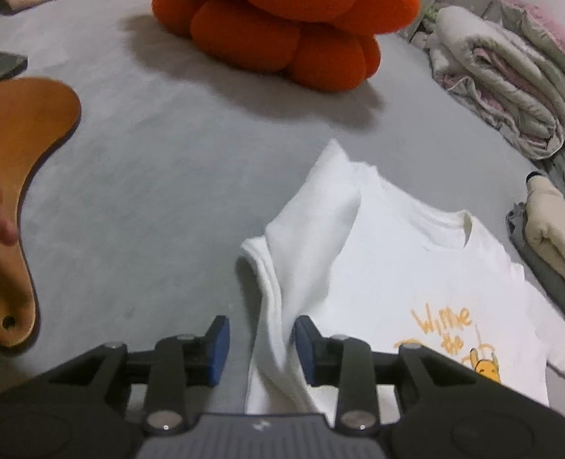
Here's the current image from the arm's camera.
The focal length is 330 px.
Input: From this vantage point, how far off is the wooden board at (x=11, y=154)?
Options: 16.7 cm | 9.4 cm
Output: 16.7 cm
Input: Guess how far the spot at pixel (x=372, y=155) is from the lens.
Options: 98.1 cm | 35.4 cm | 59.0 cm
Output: 35.4 cm
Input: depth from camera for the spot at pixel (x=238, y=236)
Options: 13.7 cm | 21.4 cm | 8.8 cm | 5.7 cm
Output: 21.4 cm
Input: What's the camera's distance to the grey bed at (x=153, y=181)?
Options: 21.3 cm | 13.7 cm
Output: 21.3 cm
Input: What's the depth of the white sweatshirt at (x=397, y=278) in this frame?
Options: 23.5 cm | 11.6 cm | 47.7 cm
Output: 23.5 cm
